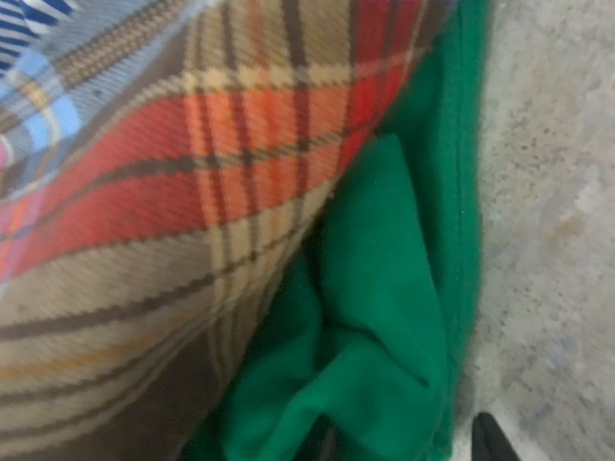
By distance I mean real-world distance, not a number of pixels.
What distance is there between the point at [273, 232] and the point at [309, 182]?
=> 0.010 metres
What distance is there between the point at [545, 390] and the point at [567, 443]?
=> 0.012 metres
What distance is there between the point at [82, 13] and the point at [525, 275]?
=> 0.107 metres
